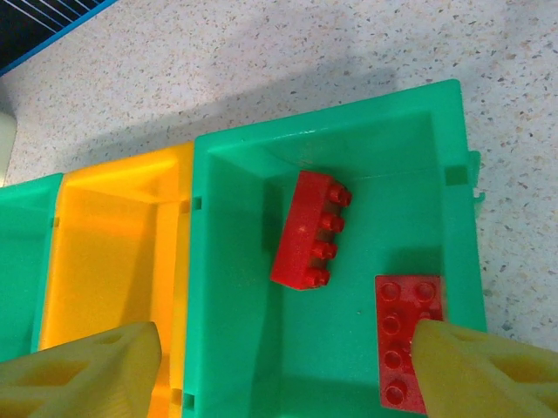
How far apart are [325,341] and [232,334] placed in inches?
2.43

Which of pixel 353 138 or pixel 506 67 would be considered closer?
pixel 353 138

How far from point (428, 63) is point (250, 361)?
0.200m

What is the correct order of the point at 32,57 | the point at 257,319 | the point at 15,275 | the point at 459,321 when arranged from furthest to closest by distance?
the point at 32,57, the point at 15,275, the point at 257,319, the point at 459,321

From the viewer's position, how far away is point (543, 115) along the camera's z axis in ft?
0.557

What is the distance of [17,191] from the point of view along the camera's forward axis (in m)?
0.260

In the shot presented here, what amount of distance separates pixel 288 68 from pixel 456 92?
0.158m

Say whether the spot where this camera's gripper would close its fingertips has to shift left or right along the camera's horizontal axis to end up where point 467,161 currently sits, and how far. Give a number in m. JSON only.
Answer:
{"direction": "right", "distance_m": 0.061}

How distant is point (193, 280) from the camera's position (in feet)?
0.522

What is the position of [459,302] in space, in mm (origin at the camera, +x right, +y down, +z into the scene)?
(57, 29, 108)

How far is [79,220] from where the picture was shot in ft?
0.758

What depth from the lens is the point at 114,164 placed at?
0.669 feet

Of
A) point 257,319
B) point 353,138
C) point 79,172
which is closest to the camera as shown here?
point 353,138

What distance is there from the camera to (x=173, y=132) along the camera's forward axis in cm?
29.9

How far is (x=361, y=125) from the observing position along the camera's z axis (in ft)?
0.440

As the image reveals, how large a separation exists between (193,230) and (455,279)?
11.3 centimetres

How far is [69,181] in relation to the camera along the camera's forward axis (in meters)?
0.223

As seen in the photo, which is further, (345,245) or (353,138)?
(345,245)

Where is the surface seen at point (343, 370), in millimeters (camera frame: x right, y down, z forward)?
(36, 90, 194)

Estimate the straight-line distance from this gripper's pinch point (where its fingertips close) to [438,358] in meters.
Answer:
0.038

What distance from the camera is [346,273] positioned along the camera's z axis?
0.664 ft

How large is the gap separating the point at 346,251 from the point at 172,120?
198 mm

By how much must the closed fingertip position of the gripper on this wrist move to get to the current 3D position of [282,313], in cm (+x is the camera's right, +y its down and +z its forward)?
(0.0, 3.0, 12.3)

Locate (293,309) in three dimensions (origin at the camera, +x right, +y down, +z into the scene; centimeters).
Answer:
(0.8, 6.1, 21.5)

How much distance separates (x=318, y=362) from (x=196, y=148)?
0.141m

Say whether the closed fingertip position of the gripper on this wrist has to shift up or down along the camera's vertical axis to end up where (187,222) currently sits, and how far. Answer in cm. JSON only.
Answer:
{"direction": "up", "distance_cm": 3.0}
